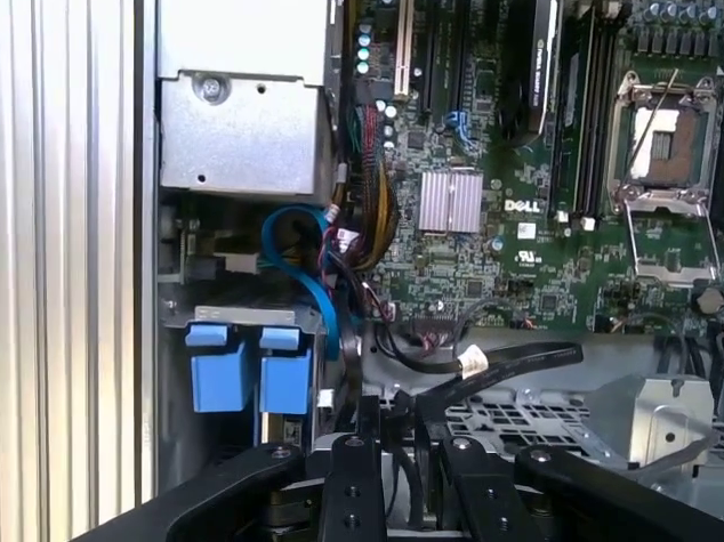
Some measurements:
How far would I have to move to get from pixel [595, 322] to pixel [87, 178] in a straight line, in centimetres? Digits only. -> 40
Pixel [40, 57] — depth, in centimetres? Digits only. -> 33
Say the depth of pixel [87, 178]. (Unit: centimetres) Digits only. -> 34
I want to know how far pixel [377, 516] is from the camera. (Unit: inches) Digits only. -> 3
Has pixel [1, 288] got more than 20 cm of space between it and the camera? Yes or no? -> yes
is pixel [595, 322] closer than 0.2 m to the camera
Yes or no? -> no
